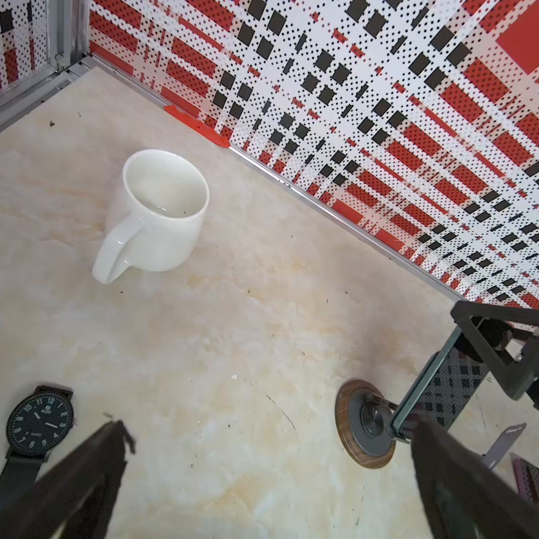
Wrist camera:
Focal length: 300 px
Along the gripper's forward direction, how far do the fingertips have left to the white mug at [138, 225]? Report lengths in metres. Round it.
0.19 m from the fingertips.
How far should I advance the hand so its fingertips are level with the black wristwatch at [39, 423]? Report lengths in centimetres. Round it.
9 cm forward.
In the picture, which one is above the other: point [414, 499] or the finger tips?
In the picture, the finger tips are above point [414, 499].
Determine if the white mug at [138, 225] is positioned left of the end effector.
Yes.
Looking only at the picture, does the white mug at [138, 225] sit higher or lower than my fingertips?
In the picture, the white mug at [138, 225] appears higher than the fingertips.
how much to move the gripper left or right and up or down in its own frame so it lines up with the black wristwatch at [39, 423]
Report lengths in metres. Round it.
Move 0.17 m left and 0.11 m down.
